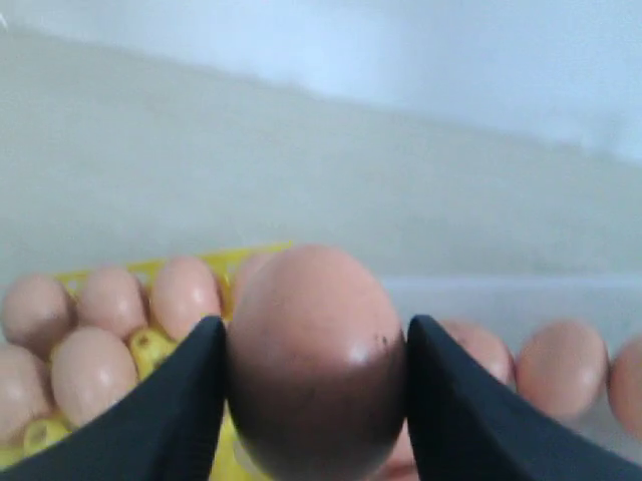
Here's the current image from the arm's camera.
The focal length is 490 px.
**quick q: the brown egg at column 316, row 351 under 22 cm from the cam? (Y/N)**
Y.

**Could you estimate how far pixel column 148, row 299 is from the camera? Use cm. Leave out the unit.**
31.3

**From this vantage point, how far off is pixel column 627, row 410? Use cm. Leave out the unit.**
26.4

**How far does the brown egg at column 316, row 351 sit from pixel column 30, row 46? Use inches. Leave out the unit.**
31.6

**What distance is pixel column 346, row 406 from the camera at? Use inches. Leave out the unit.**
3.8

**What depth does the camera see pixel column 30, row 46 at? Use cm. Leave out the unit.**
72.3

